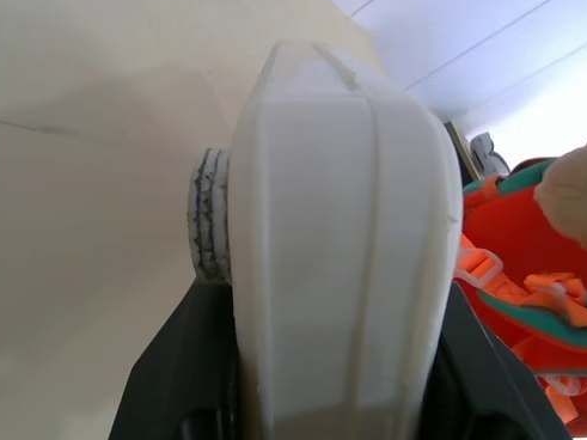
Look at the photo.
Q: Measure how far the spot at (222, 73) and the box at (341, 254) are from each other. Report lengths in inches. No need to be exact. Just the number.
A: 11
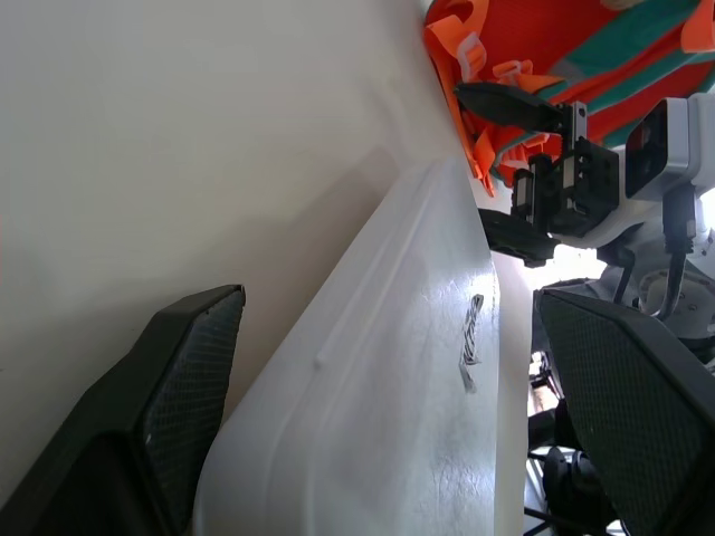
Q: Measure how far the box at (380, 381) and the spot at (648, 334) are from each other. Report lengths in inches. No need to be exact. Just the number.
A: 2
